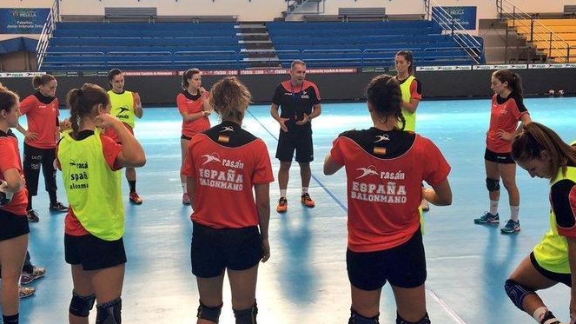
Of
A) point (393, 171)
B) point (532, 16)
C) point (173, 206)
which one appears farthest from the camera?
point (532, 16)

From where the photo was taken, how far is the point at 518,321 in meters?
4.78

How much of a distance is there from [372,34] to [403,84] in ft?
56.8

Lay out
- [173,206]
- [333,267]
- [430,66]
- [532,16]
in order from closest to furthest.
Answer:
[333,267] → [173,206] → [430,66] → [532,16]

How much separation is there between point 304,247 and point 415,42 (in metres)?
18.4

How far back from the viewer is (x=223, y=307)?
5.10 m

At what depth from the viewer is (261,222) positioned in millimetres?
3809

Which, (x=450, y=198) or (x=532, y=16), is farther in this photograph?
(x=532, y=16)

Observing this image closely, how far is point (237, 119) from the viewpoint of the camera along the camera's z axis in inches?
144

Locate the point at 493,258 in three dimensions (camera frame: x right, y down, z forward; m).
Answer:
(2.08, 0.97, 6.18)

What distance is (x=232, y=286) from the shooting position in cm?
371

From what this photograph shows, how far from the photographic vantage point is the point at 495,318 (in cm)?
485

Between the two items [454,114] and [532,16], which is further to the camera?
[532,16]

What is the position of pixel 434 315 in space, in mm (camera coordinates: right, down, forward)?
(1175, 1231, 4905)

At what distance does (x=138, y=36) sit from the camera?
2257 cm

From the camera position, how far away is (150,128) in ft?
48.5

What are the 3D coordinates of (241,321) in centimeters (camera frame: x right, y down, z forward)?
(-28, 98, 372)

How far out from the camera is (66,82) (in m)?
18.8

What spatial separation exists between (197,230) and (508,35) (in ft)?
85.0

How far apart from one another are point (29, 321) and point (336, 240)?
3285mm

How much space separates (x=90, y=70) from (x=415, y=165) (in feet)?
60.5

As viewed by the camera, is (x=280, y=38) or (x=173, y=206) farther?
(x=280, y=38)

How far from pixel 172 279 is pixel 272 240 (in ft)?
4.77
